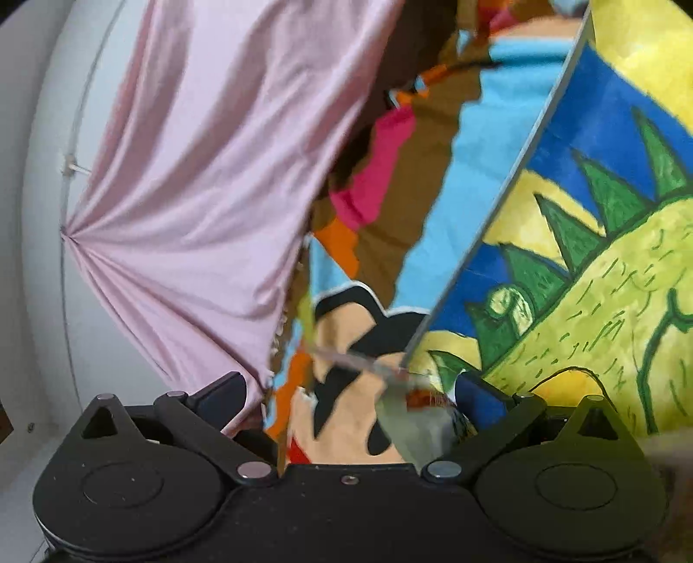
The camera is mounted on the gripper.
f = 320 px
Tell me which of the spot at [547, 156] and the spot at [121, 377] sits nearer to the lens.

the spot at [547, 156]

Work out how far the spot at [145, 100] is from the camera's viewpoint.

42.5 cm

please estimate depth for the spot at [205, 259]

60.7 cm

